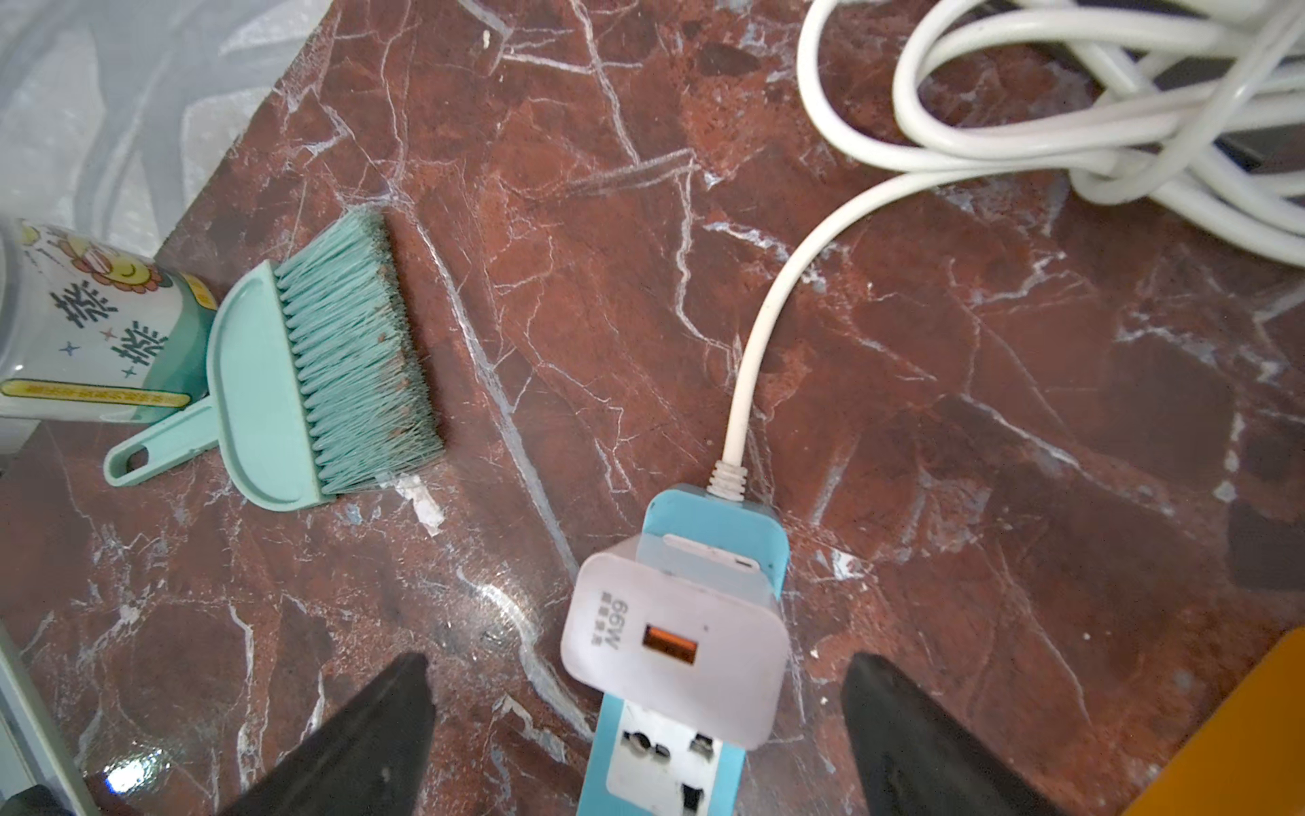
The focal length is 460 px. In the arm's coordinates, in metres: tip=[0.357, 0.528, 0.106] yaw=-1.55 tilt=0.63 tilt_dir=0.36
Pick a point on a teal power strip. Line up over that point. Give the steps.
Teal power strip: pixel (741, 528)
Spot straight below the gripper: (651, 652)
Offset right in the picture: about 0.019 m
Offset up in the picture: about 0.022 m
Picture right, in the arm's axes = (cos(yaw), sin(yaw)) = (cos(-1.55), sin(-1.55)) = (0.021, -1.000)
Picture up, in the arm's axes = (-sin(yaw), cos(yaw)) = (1.000, 0.021)
Move = offset right * picture right + offset up * picture up = 0.019 * (0.021, -1.000) + 0.022 * (1.000, 0.021) = (0.022, -0.019) m
New position = tip + move = (0.357, 0.528) + (0.022, -0.019) = (0.379, 0.509) m
Distance to move = sqrt(0.022^2 + (-0.019)^2) = 0.029 m
Lined up already (within 0.02 m)? 0.029 >= 0.02, so no
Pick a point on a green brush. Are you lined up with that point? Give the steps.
Green brush: pixel (315, 412)
Spot straight below the gripper: (651, 652)
Offset right in the picture: about -0.180 m
Offset up in the picture: about 0.064 m
Picture right, in the arm's axes = (cos(yaw), sin(yaw)) = (cos(-1.55), sin(-1.55)) = (0.021, -1.000)
Picture up, in the arm's axes = (-sin(yaw), cos(yaw)) = (1.000, 0.021)
Move = offset right * picture right + offset up * picture up = -0.180 * (0.021, -1.000) + 0.064 * (1.000, 0.021) = (0.060, 0.181) m
New position = tip + move = (0.357, 0.528) + (0.060, 0.181) = (0.417, 0.709) m
Distance to move = sqrt(0.060^2 + 0.181^2) = 0.191 m
Lined up (within 0.02 m)? 0.191 >= 0.02, so no
